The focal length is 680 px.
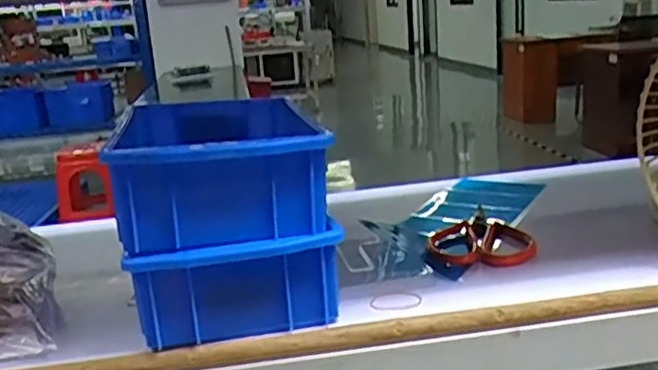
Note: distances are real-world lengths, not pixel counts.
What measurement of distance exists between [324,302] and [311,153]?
0.324 feet

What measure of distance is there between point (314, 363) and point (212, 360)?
0.063 m

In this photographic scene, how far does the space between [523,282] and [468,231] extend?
0.098m

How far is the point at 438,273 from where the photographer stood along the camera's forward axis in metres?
0.491

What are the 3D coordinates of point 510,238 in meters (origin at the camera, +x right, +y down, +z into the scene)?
(0.148, 0.044, 0.557)

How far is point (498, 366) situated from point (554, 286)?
2.84 inches

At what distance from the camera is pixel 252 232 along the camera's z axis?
0.408 meters

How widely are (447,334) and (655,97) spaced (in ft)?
0.734

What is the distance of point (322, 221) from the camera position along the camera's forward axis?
16.28 inches

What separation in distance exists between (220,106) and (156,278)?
20.5 cm

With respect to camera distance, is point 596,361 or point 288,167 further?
point 596,361

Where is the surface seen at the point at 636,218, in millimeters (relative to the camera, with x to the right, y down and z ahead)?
(266, 29, 592)

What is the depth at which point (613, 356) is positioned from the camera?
0.457 meters

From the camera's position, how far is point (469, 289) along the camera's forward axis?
47.8cm

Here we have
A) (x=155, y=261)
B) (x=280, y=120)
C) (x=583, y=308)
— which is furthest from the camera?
(x=280, y=120)

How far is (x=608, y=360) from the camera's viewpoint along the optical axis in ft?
1.498

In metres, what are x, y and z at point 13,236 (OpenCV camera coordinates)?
(-0.227, 0.037, 0.492)

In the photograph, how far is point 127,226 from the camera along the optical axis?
392 millimetres

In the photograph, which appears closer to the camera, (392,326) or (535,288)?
(392,326)

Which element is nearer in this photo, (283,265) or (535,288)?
(283,265)

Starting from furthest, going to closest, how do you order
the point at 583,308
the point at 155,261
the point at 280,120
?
the point at 280,120 > the point at 583,308 > the point at 155,261

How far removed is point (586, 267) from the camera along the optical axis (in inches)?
19.28

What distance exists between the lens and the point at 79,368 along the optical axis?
1.359 feet
